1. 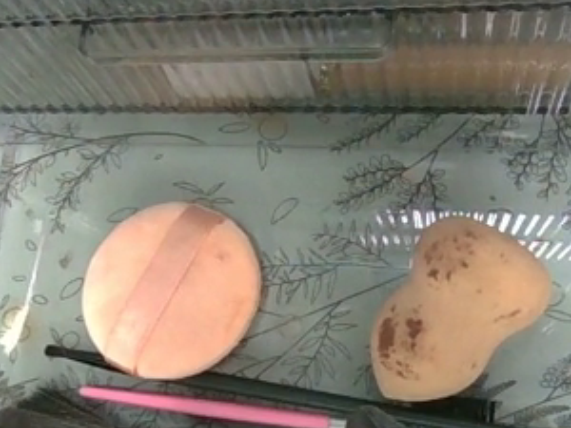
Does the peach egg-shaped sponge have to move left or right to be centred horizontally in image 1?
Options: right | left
right
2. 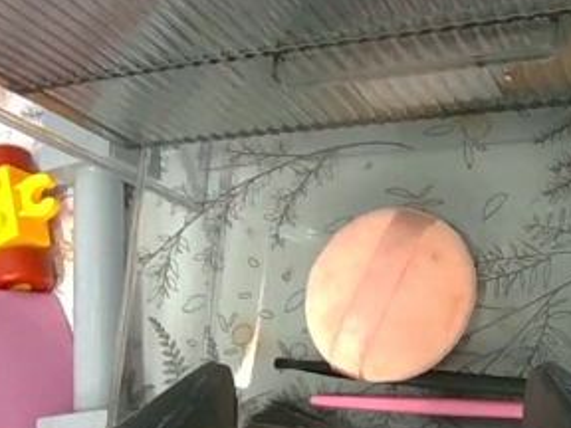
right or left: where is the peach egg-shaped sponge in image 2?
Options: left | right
right
